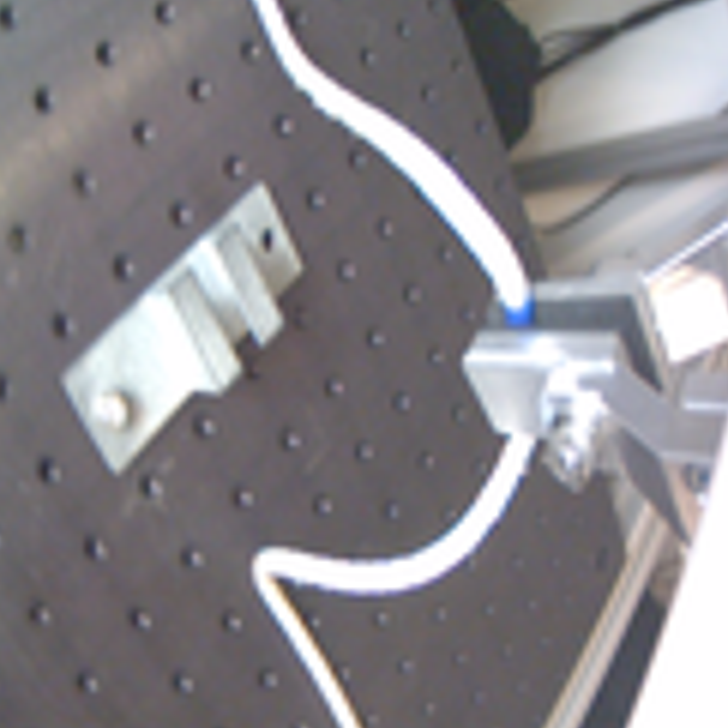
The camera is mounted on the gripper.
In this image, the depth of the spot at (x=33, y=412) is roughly 18.1 centimeters.
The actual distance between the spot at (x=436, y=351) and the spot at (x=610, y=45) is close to 80.7 centimeters.
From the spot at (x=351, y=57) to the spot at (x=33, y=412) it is 16.0 centimeters.
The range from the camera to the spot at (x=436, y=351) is 28.3 centimeters.
